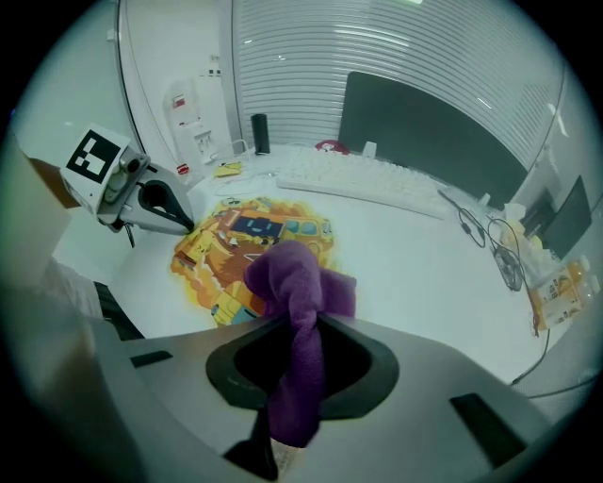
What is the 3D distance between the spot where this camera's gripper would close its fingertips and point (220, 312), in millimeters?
81

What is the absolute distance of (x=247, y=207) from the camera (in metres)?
0.229

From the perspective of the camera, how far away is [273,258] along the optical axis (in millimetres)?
131

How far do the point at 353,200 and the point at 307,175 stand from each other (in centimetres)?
9.7

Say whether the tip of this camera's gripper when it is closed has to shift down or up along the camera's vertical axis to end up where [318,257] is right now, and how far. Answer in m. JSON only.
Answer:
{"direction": "up", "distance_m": 0.035}

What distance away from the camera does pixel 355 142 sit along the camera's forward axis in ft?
1.262

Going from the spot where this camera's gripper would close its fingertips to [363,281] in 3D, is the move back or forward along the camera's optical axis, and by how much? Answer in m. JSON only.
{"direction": "forward", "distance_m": 0.046}

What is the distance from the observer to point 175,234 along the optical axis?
187mm

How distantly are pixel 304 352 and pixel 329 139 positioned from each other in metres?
0.574

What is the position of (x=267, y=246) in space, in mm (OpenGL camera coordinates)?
(-46, -5, -179)

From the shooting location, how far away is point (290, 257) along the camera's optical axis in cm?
13.0

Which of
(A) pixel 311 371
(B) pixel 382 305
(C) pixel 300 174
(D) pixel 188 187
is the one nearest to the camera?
(A) pixel 311 371

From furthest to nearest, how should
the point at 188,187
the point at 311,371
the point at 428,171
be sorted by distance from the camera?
the point at 188,187, the point at 428,171, the point at 311,371

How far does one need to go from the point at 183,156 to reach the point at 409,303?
1.941m

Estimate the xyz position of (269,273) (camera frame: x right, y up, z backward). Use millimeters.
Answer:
(-31, -28, -129)

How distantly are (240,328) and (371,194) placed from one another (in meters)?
0.272

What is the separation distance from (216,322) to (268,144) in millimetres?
468

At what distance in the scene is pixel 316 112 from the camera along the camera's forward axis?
1.244 feet

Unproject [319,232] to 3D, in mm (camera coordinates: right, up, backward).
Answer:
(24, 14, -197)

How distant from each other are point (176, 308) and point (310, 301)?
6.01 inches

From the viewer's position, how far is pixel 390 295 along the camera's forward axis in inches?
5.59

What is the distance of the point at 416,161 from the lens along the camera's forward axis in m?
0.358

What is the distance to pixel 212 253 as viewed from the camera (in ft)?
0.555

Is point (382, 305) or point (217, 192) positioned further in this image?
point (217, 192)

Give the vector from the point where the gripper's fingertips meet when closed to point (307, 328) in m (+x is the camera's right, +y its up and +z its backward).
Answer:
(0.010, -0.009, 0.013)

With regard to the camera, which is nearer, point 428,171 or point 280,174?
point 280,174

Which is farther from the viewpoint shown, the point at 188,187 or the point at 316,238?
the point at 188,187
